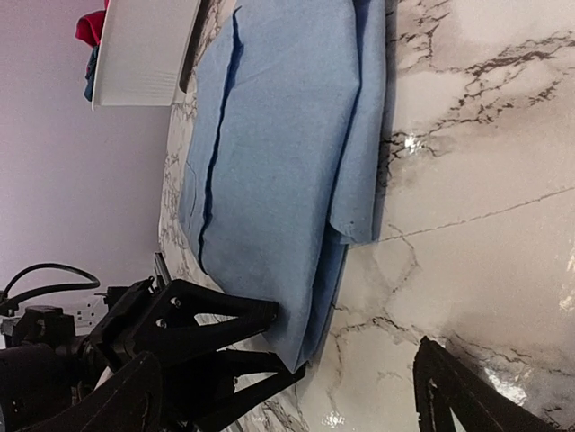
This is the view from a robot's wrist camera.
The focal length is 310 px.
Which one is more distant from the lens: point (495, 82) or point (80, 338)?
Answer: It's point (80, 338).
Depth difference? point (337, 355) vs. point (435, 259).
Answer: The gap is 4.4 centimeters.
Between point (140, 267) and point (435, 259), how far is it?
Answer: Straight line: 82.4 centimeters.
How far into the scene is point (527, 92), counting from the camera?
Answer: Around 7.1 centimeters.
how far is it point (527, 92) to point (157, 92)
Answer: 54.8 centimeters or so.
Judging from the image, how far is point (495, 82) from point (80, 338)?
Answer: Just about 28.7 centimeters.
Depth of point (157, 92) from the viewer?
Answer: Somewhere near 49.6 centimeters.
